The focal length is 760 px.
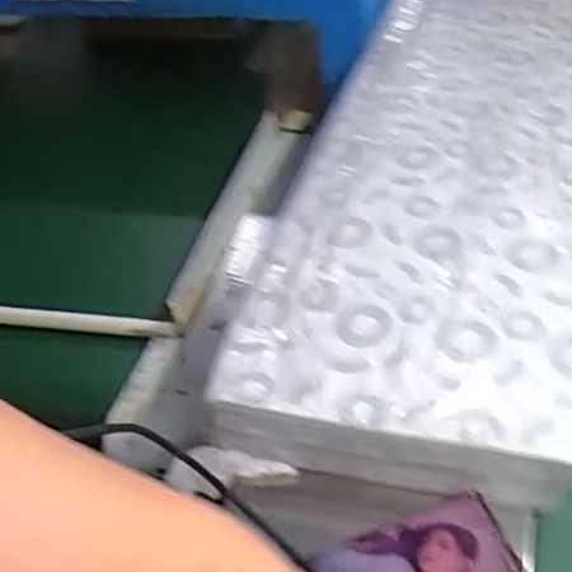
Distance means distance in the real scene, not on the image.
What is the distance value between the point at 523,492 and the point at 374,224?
297 mm

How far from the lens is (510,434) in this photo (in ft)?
1.768

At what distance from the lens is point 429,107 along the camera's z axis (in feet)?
2.985

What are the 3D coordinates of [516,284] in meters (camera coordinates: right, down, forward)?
(0.206, -0.002, 0.661)

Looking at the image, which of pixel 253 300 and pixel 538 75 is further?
pixel 538 75

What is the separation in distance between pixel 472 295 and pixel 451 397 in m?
0.115

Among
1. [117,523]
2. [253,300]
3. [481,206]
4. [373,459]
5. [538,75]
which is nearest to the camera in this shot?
[117,523]

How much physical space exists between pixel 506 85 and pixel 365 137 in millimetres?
222

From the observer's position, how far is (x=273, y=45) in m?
1.166

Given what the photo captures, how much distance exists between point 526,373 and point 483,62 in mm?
568

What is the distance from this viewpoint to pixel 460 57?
101.7 centimetres

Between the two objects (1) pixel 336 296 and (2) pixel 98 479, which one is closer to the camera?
(2) pixel 98 479

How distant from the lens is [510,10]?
1.099 metres

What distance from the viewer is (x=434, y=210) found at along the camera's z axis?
0.751 metres

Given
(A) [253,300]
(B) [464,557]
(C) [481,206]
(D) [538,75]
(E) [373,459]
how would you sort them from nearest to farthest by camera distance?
(B) [464,557], (E) [373,459], (A) [253,300], (C) [481,206], (D) [538,75]

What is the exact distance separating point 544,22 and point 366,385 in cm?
71.4

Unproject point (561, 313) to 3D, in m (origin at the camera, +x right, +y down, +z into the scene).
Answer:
(0.233, 0.023, 0.625)

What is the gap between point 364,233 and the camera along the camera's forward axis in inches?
28.70

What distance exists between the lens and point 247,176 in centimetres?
116.5

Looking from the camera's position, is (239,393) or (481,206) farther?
(481,206)

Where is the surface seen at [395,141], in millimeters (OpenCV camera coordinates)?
(125, -164, 856)

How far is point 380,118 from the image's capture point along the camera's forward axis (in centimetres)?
88.8

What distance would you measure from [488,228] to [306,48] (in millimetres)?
525
